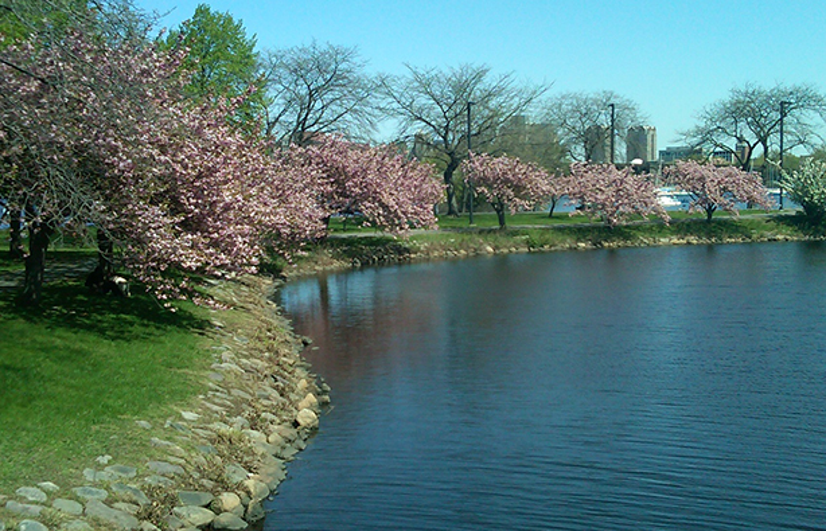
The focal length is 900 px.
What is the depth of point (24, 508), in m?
8.750
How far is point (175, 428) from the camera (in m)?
12.086
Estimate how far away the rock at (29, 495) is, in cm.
907.8
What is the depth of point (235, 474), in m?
11.648
